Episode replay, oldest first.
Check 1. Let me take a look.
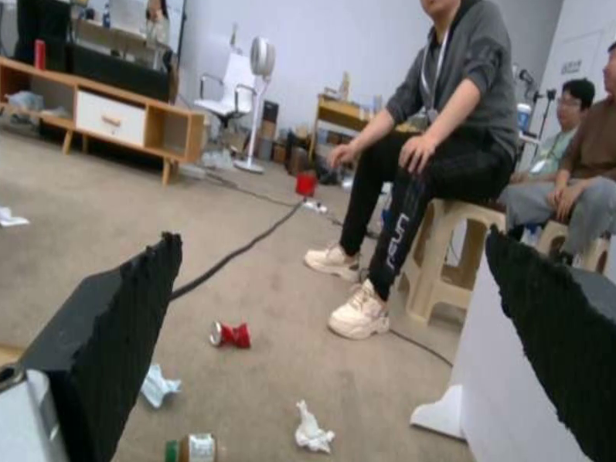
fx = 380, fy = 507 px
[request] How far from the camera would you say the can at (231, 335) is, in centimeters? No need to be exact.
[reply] Its depth is about 106 cm.
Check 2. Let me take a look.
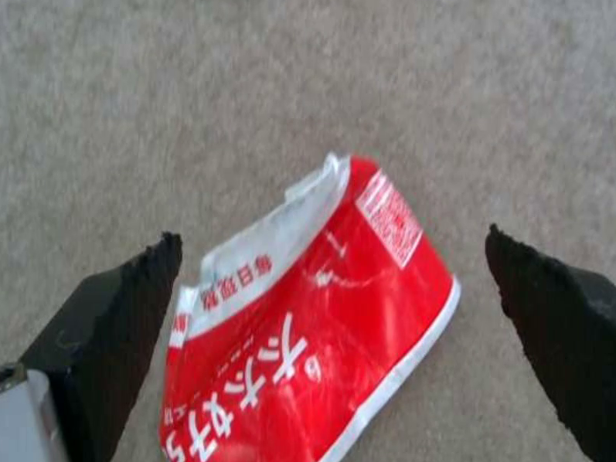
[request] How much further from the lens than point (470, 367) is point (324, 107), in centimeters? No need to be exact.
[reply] It's 5 cm farther away.
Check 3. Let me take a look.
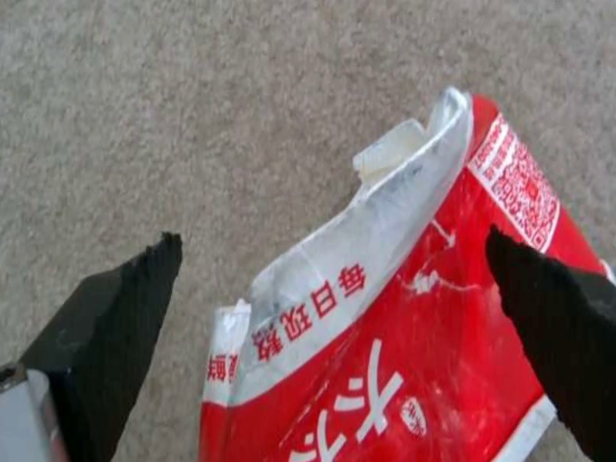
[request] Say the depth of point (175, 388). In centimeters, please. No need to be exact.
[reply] Looks like 15 cm.
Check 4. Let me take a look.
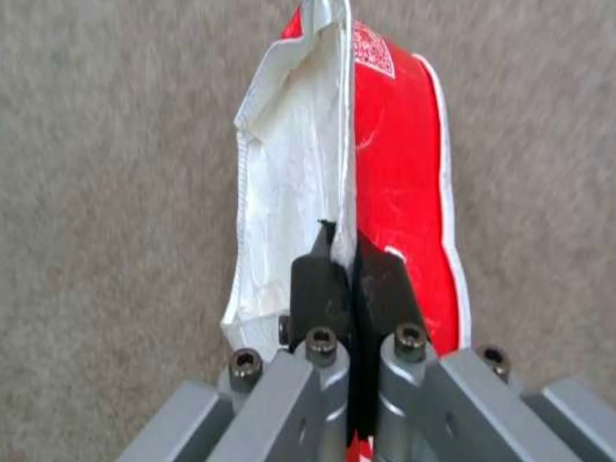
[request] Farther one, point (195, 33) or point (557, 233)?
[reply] Point (195, 33).
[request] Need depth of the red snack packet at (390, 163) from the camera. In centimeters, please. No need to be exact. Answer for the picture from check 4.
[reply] I'd say 15 cm.
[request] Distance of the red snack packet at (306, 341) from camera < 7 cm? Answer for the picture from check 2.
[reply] no
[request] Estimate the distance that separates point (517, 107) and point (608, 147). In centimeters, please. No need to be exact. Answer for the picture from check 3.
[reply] Roughly 4 cm.
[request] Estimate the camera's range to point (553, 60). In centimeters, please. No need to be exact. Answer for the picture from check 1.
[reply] 445 cm from the camera.
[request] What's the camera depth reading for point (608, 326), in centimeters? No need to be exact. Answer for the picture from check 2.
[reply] About 8 cm.
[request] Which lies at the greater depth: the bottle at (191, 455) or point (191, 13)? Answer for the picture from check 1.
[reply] Point (191, 13) sits farther back.
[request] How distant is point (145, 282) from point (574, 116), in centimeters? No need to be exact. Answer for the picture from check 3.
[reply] Close to 17 cm.
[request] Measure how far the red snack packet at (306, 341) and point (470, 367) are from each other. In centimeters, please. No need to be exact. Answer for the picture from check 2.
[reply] It's about 9 cm.
